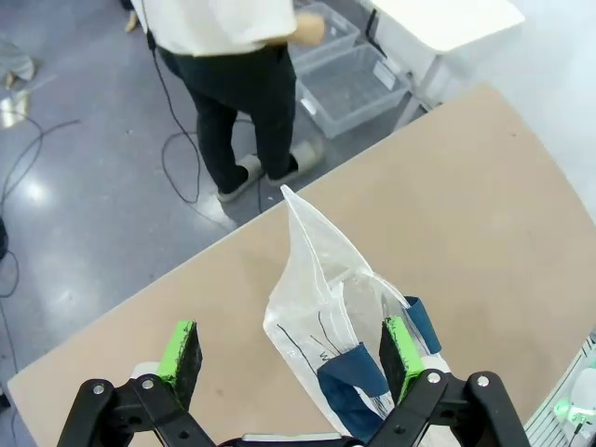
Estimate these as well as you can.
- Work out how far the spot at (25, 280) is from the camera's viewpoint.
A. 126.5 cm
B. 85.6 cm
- A
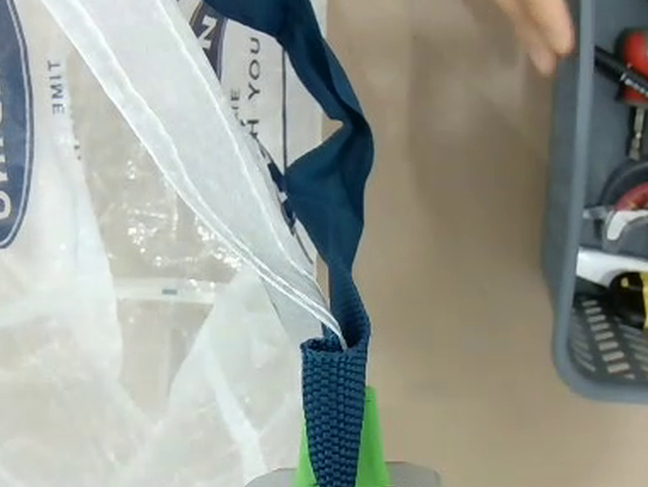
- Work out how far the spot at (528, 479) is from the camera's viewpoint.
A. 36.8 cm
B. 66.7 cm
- A
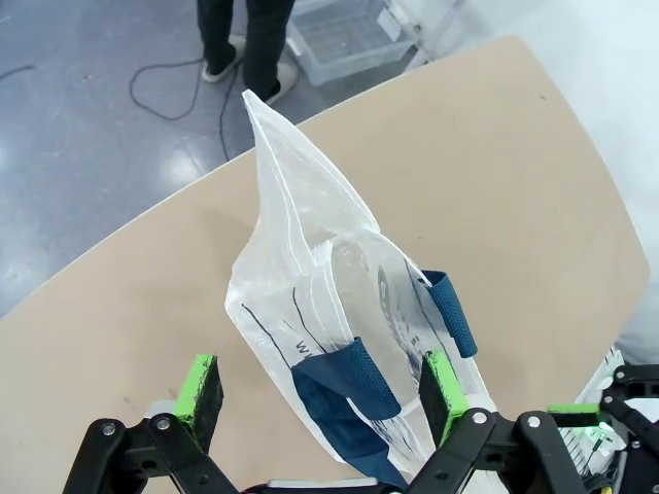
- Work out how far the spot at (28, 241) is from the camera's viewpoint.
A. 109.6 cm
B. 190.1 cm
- A
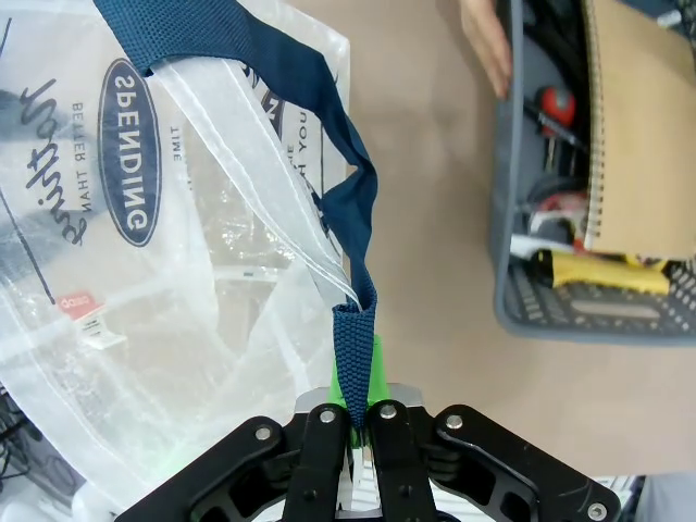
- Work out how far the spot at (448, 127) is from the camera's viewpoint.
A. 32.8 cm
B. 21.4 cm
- A
